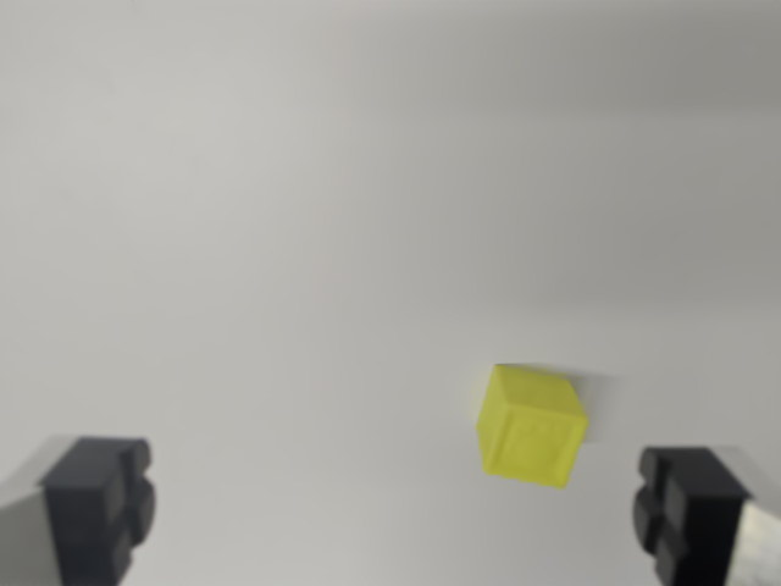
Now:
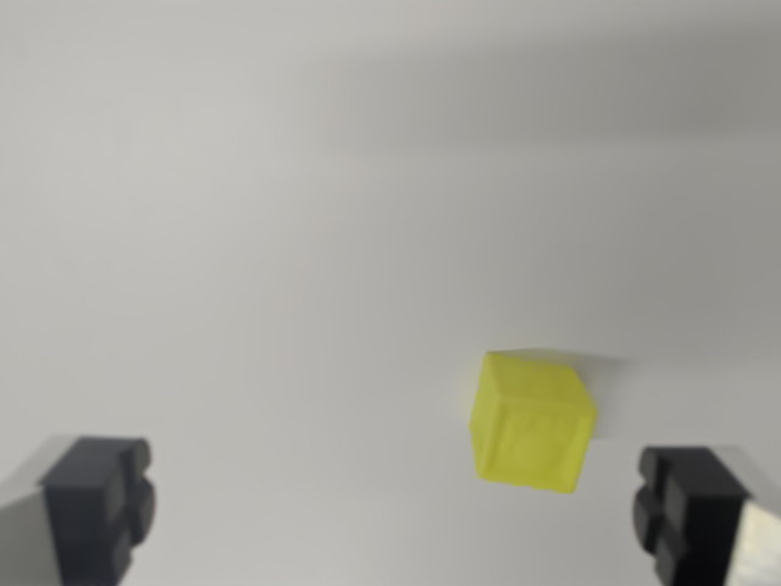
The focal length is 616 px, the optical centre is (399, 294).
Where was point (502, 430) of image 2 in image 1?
[507, 433]
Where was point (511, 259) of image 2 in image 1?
[519, 286]
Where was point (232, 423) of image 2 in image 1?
[269, 418]
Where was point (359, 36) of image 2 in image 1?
[398, 94]
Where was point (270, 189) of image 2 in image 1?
[314, 219]
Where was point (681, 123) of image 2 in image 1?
[669, 177]
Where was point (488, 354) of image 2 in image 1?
[496, 366]
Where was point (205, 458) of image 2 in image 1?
[244, 448]
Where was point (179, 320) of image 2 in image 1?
[229, 328]
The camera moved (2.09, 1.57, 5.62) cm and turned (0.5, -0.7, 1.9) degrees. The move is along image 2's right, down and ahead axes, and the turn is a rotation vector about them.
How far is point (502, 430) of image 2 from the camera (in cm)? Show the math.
Match in image 1: (507, 433)
Lens distortion: small
Corrected for the turn = (507, 433) rotated by (-0.5, 0.7, -1.9) degrees = (520, 435)
Parallax in x = 520 - 502 = 18 px
Pixels from centre = 520 - 399 = 121 px
Depth = (focal length · move right - pixels from centre · move ahead) / parallax = (616 · 2.09 - 121 · 5.62) / 18 = (1287.44 - 680.02) / 18 = 607.42 / 18 = 33.7 cm
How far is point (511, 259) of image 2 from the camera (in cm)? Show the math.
Match in image 1: (519, 286)
Lens distortion: small
Corrected for the turn = (519, 286) rotated by (-0.5, 0.7, -1.9) degrees = (527, 287)
Parallax in y = 287 - 259 = 28 px
Pixels from centre = 287 - 294 = -7 px
Depth = (focal length · move down - pixels from centre · move ahead) / parallax = (616 · 1.57 - (-7) · 5.62) / 28 = (967.12 - (-39.34)) / 28 = 1006.46 / 28 = 35.9 cm
